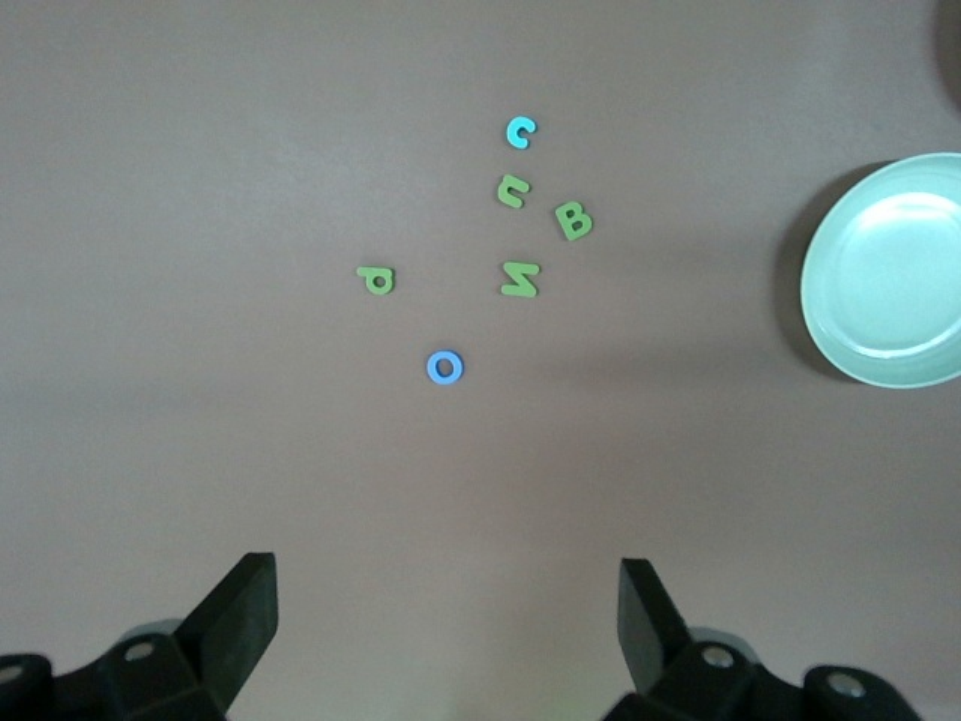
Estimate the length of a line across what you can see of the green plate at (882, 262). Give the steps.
Actual span: about 18.4 cm
Edges: (880, 170), (880, 385)
Span in pixels = 385 - 170 = 215 px
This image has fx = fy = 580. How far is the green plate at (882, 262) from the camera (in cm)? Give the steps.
Depth = focal length * actual span / span in pixels = 580 * 18.4 / 215 = 49.6 cm
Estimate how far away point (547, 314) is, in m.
0.538
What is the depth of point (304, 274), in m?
0.539
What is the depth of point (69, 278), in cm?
55.0
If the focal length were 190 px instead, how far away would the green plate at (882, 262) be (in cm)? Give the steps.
Depth = focal length * actual span / span in pixels = 190 * 18.4 / 215 = 16.3 cm
